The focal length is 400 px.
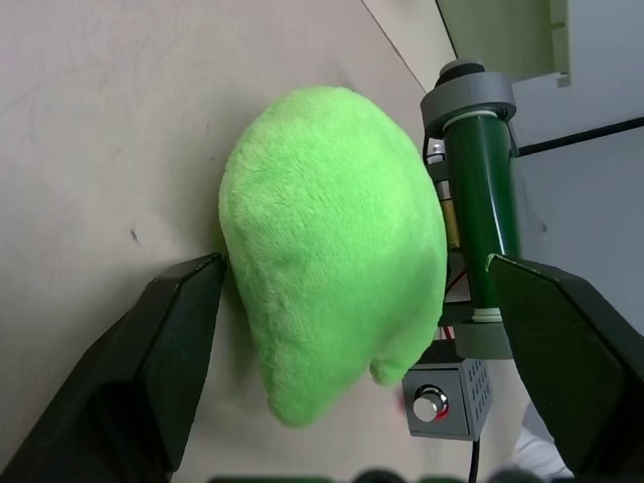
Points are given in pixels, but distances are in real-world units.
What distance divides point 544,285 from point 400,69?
0.256m

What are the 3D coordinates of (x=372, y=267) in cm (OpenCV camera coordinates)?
(1.2, 0.6, 9.6)

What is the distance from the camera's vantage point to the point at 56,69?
0.079m

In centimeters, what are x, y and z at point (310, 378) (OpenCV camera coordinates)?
(-0.3, 3.1, 9.1)

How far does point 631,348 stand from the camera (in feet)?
0.201

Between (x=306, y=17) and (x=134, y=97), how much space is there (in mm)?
112

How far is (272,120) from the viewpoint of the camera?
0.314 feet

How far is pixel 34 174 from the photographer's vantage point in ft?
0.240

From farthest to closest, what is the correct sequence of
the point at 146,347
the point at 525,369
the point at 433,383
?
the point at 433,383 > the point at 525,369 > the point at 146,347

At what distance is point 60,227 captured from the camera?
0.076m

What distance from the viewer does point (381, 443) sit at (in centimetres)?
18.1

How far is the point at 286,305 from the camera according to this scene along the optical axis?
0.295 ft

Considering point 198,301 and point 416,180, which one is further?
point 416,180

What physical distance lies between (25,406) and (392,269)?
0.080 meters

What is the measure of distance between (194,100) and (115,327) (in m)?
0.069

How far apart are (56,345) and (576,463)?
0.315ft

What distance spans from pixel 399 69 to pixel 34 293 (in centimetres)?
28.2

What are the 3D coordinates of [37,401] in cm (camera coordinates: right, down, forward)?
(-5.0, 2.8, 6.9)

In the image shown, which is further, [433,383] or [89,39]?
[433,383]

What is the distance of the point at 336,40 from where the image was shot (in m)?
0.200

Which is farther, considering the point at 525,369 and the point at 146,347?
the point at 525,369

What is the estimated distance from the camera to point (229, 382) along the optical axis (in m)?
0.103

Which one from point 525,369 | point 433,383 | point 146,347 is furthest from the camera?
point 433,383
